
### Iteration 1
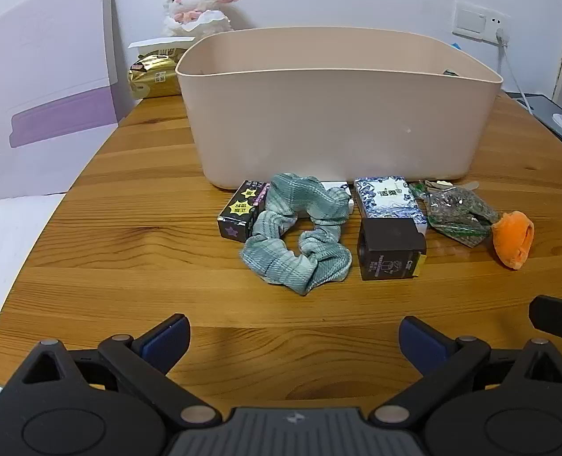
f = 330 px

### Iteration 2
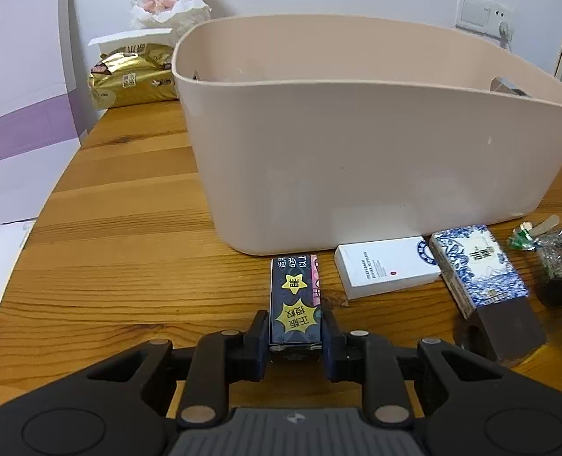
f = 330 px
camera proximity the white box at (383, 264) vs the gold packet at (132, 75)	the white box
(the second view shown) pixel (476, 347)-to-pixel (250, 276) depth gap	5.8cm
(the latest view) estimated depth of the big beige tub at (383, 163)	15.1cm
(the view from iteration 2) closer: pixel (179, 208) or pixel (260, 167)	pixel (260, 167)
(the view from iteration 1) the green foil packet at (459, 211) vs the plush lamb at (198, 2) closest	the green foil packet
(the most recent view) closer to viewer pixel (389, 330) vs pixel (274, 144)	pixel (274, 144)
